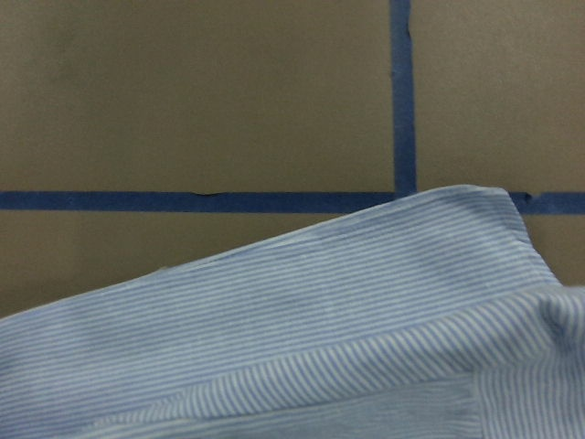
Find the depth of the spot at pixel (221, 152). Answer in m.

0.204

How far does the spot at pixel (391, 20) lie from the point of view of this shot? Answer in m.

0.199

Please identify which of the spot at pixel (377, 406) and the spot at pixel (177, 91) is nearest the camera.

spot at pixel (377, 406)

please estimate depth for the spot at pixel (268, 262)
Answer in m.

0.188

